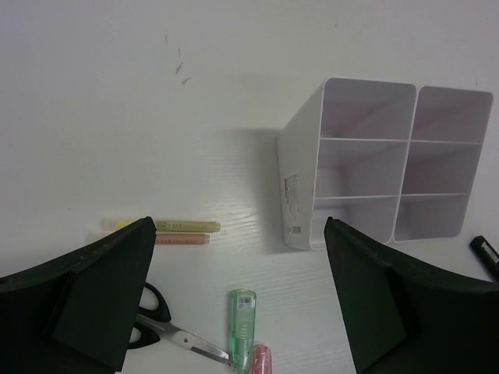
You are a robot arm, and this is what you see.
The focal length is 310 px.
The gripper needs to line up with the black-handled scissors; what side-to-side move does that take in mm? Just the number. Count left as positive. 91
Test item: indicate whether the yellow highlighter is located left or right of the gripper. left
you're the gripper. is the white six-compartment organizer tray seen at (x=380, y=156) less than 600mm from your fingertips? Yes or no? yes
What's the camera depth reading for the yellow highlighter in mm? Just the number. 312
distance from camera to the black-handled scissors in mm? Just the number. 303
